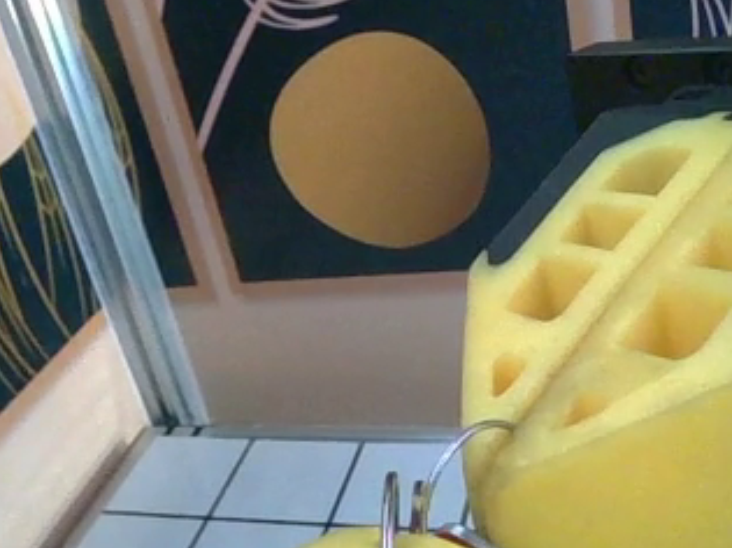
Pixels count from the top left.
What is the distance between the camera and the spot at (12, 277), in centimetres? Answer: 71.5
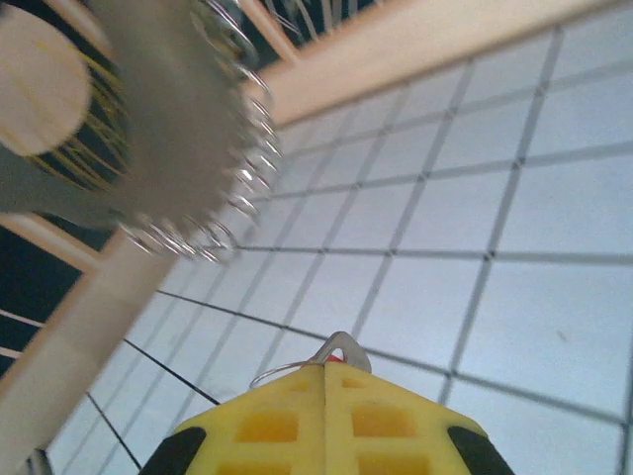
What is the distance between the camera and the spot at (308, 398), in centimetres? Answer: 7.3
